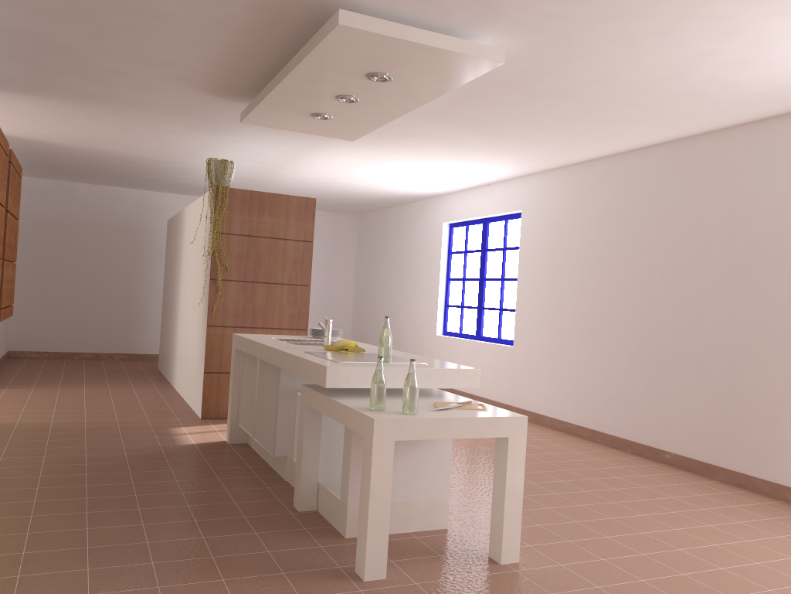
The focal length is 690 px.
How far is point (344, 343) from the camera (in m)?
4.045
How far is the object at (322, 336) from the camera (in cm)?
520.4
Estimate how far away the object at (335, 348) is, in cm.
403.7
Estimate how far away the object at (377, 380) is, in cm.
294.4
